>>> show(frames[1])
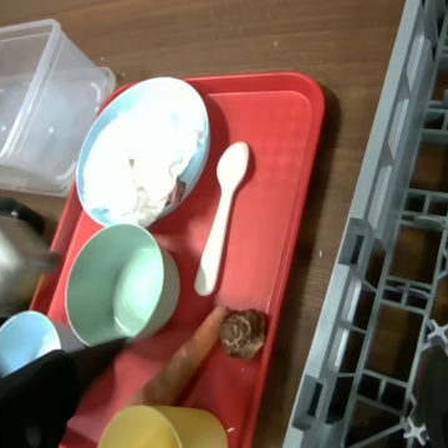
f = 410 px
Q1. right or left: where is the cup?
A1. Left.

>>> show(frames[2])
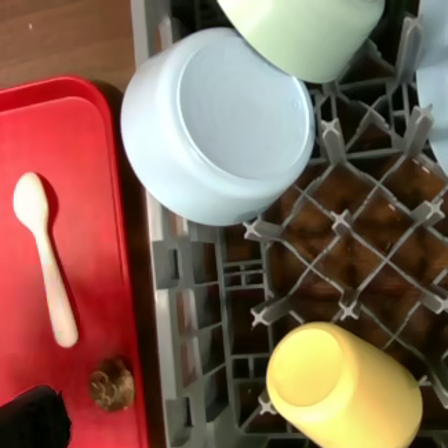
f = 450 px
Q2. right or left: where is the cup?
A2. Right.

